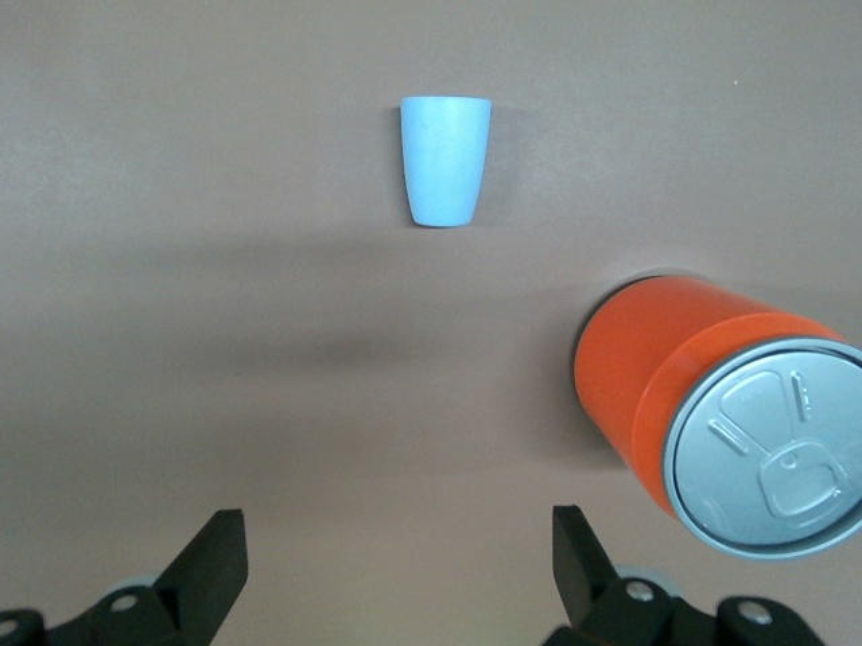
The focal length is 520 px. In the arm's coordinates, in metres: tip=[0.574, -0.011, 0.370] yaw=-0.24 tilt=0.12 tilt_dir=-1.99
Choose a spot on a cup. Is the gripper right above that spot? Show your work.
Cup: pixel (445, 160)
Going straight down, the gripper lands at: (427, 297)
Offset right in the image ≈ 0.018 m
Offset up in the image ≈ 0.128 m
Image right, in the arm's axes = (cos(yaw), sin(yaw)) = (cos(-0.24), sin(-0.24)) = (0.971, -0.238)
Image up, in the arm's axes = (-sin(yaw), cos(yaw)) = (0.238, 0.971)
Move = offset right × image right + offset up × image up = 0.018 × (0.971, -0.238) + 0.128 × (0.238, 0.971) = (0.048, 0.120) m
Goal = tip + move = (0.574, -0.011) + (0.048, 0.120) = (0.622, 0.109) m
Length of the move = √(0.048² + 0.120²) = 0.129 m
Lined up (within 0.02 m)? 0.129 ≥ 0.02, so no
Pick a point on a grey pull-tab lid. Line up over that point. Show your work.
Grey pull-tab lid: pixel (769, 451)
Going straight down, the gripper lands at: (427, 297)
Offset right in the image ≈ 0.233 m
Offset up in the image ≈ -0.070 m
Image right, in the arm's axes = (cos(yaw), sin(yaw)) = (cos(-0.24), sin(-0.24)) = (0.971, -0.238)
Image up, in the arm's axes = (-sin(yaw), cos(yaw)) = (0.238, 0.971)
Move = offset right × image right + offset up × image up = 0.233 × (0.971, -0.238) + (-0.070) × (0.238, 0.971) = (0.210, -0.123) m
Goal = tip + move = (0.574, -0.011) + (0.210, -0.123) = (0.784, -0.134) m
Length of the move = √(0.210² + (-0.123)²) = 0.243 m
Lined up before moving (within 0.02 m)? 0.243 ≥ 0.02, so no
